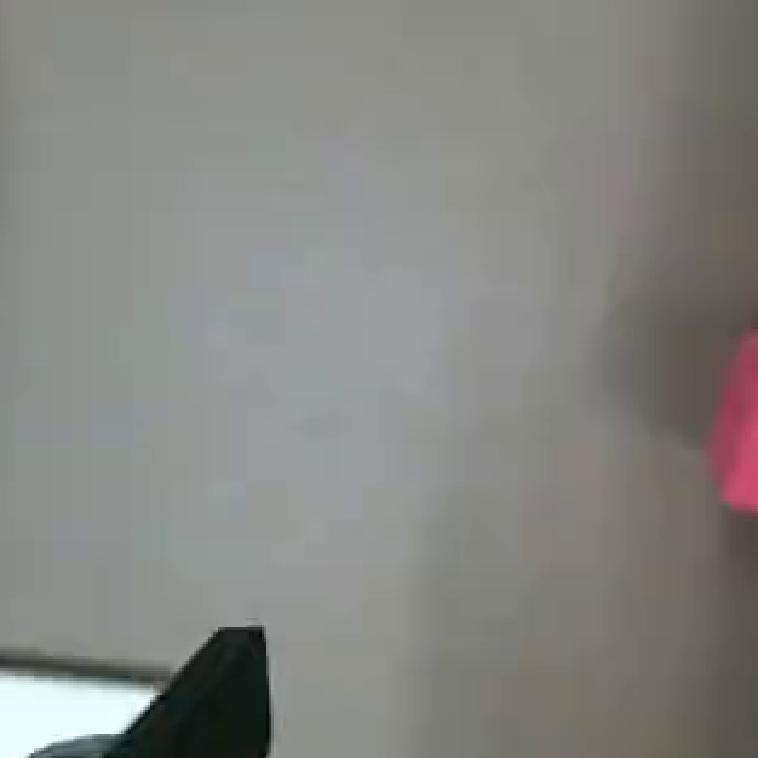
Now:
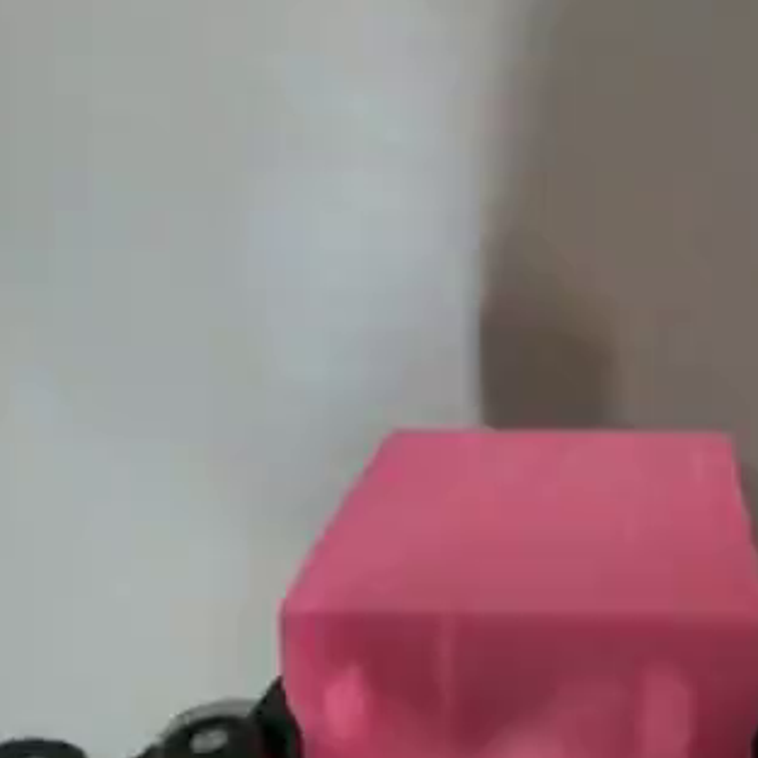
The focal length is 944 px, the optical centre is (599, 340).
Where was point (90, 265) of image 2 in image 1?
[420, 310]
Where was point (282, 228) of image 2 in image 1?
[524, 296]
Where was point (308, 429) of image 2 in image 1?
[520, 399]
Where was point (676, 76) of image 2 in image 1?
[717, 237]
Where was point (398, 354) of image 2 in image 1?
[573, 360]
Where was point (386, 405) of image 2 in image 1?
[562, 386]
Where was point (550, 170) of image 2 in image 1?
[658, 275]
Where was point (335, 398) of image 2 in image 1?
[537, 382]
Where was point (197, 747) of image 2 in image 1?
on the gripper
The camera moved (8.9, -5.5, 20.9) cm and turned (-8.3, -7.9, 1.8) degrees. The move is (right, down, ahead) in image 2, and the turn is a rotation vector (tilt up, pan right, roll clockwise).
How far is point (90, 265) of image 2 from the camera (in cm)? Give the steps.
In image 1: (420, 310)
Lens distortion: small
With the camera's turn undone = (420, 310) rotated by (8.3, 7.9, -1.8) degrees = (548, 177)
Disparity in x = 548 − 90 = 458 px
Pixels from centre = 548 − 599 = -51 px
Depth = (focal length × move right − pixels from centre × move ahead) ÷ disparity = (944 × 8.9 − (-51) × 20.9) ÷ 458 = (8401.6 − (-1065.9)) ÷ 458 = 9467.5 ÷ 458 = 20.7 cm
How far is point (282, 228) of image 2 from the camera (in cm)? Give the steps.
In image 1: (524, 296)
Lens distortion: small
With the camera's turn undone = (524, 296) rotated by (8.3, 7.9, -1.8) degrees = (651, 157)
Disparity in x = 651 − 282 = 369 px
Pixels from centre = 651 − 599 = 52 px
Depth = (focal length × move right − pixels from centre × move ahead) ÷ disparity = (944 × 8.9 − 52 × 20.9) ÷ 369 = (8401.6 − 1086.8) ÷ 369 = 7314.8 ÷ 369 = 19.8 cm
